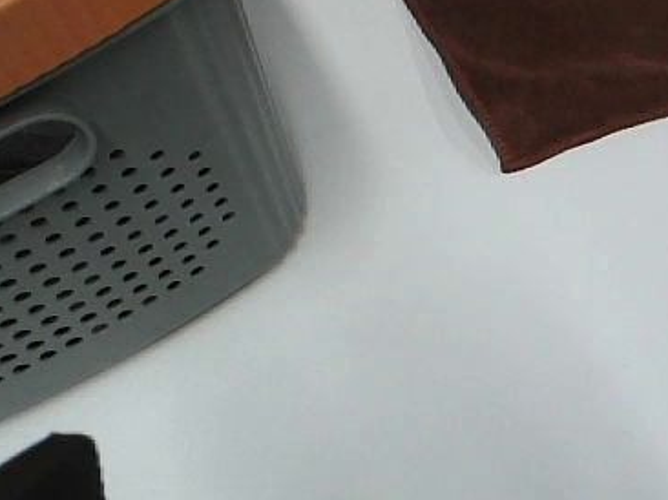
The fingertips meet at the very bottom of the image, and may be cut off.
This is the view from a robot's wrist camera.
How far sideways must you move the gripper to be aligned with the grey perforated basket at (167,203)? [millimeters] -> Roughly 99 mm to the left.
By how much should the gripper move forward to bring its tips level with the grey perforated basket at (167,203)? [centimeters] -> Looks like 20.1 cm.
